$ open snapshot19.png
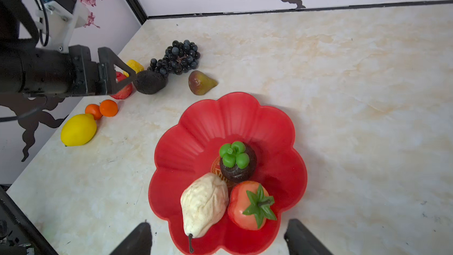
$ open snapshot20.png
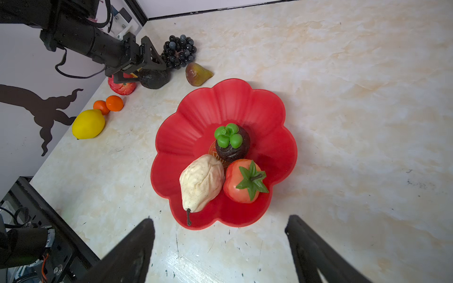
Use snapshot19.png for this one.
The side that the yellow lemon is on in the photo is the left.
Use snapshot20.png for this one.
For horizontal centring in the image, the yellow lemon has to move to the right.
